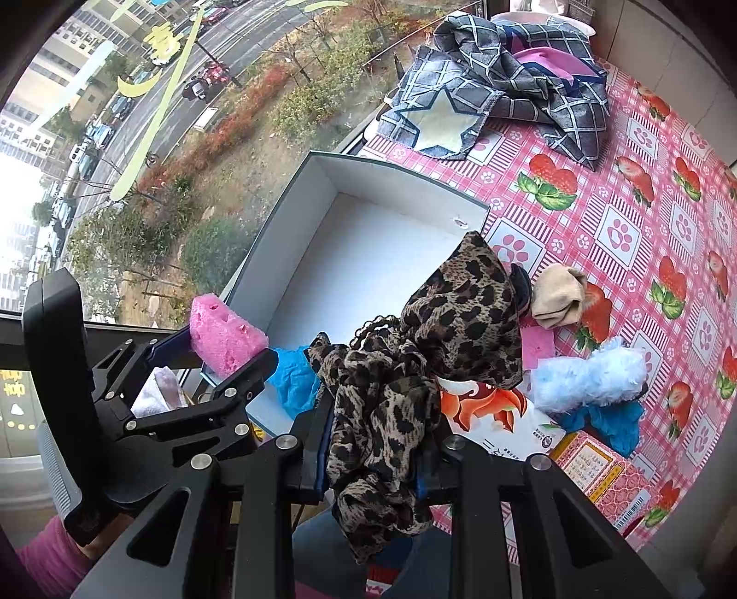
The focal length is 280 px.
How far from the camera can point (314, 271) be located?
0.332m

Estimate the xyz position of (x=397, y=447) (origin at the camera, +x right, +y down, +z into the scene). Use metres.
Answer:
(0.008, 0.038, 0.074)

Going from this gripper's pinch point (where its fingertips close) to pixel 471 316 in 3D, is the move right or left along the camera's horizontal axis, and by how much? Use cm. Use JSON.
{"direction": "right", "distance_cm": 3.4}

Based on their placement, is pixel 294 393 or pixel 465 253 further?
pixel 294 393

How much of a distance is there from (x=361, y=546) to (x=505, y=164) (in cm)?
38.6

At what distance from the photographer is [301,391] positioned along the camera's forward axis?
0.939 feet

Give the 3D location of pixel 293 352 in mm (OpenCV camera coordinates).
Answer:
(-85, 42, 301)

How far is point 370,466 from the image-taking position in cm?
7.7

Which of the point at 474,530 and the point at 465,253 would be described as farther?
the point at 465,253

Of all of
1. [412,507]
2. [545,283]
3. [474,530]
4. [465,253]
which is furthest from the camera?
[545,283]

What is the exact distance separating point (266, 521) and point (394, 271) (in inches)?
11.15

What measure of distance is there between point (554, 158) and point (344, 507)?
0.420m

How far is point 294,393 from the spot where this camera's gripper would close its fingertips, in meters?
0.184

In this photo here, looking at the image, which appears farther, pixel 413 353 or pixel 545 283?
pixel 545 283

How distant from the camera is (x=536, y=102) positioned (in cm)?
25.1

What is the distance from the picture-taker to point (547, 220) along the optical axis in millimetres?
275

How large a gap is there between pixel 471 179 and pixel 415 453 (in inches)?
12.75

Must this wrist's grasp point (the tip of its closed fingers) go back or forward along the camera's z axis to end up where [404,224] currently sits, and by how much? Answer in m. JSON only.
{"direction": "forward", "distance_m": 0.178}

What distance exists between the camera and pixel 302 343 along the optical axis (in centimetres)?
33.5

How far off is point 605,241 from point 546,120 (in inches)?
7.12

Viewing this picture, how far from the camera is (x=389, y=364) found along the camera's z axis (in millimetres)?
92

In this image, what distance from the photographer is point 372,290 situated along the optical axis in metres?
0.313

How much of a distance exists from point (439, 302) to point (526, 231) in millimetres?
257

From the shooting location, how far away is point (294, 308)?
13.27 inches

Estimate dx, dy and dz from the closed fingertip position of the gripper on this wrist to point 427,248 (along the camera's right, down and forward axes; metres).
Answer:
(0.062, -0.109, 0.173)

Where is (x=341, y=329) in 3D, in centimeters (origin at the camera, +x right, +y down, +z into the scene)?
(-3.3, 1.8, 32.4)

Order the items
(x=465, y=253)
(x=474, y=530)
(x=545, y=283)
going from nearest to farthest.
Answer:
(x=474, y=530) < (x=465, y=253) < (x=545, y=283)
